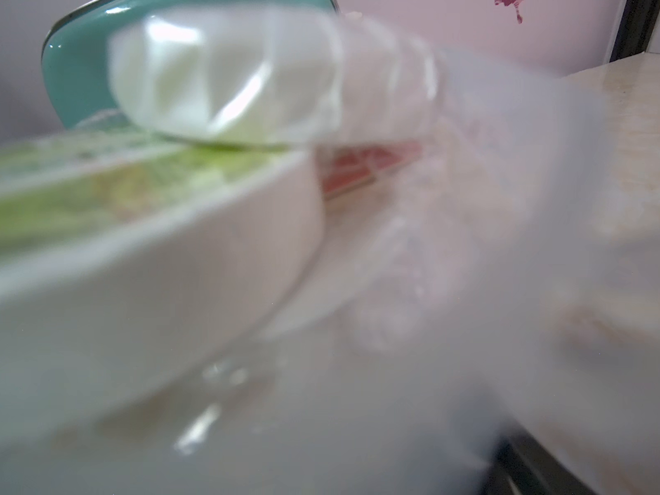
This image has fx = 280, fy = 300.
### Depth reading at the spot at pixel (x=543, y=404)? Measure in cm. A rough figure will do.
12 centimetres

### I'd like the distance from the camera to the spot at pixel (x=642, y=174). Measure in cm. A rough figure will do.
20 centimetres

### Distance of the spot at pixel (x=609, y=458) from the lens? Measure in cm. A rough figure will do.
10 centimetres

### The spot at pixel (x=71, y=76) is further than the spot at pixel (x=596, y=297) by how much? Measure in cm. A rough figure will do.
8 centimetres

### Is distance camera to the spot at pixel (x=495, y=61) smaller than 70 centimetres? (Y/N)
Y

